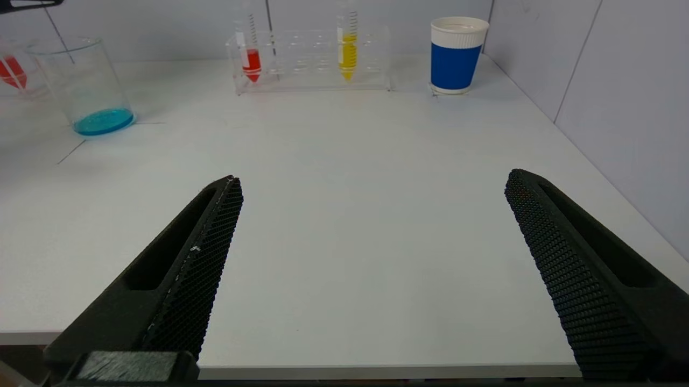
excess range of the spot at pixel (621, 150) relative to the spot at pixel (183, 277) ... 0.249 metres.
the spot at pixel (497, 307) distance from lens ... 0.238 metres.
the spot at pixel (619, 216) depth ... 0.305 metres.
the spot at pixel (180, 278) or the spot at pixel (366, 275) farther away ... The spot at pixel (366, 275).
